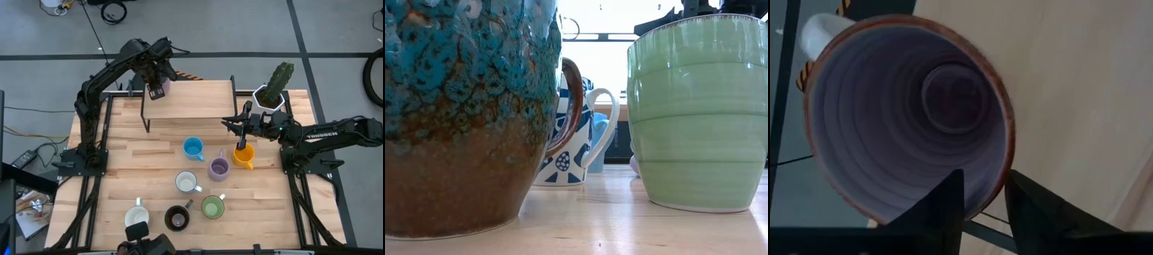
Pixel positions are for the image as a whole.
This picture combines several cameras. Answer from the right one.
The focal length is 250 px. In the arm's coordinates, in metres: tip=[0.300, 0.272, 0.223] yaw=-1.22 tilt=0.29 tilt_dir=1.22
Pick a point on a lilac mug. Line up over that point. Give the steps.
Lilac mug: pixel (911, 114)
Where the gripper would land: (989, 182)
Gap right in the image ~ -0.055 m
Gap up in the image ~ 0.027 m
Image right, in the arm's axes = (cos(yaw), sin(yaw)) = (cos(-1.22), sin(-1.22)) = (0.344, -0.939)
Image up, in the arm's axes = (-sin(yaw), cos(yaw)) = (0.939, 0.344)
Move = gap right * image right + gap up * image up = -0.055 * (0.344, -0.939) + 0.027 * (0.939, 0.344) = (0.006, 0.061) m
Goal = tip + move = (0.300, 0.272) + (0.006, 0.061) = (0.306, 0.333) m
Length of the move = sqrt(0.006**2 + 0.061**2) = 0.061 m
Lined up to begin with (within 0.02 m)? 0.061 >= 0.02, so no
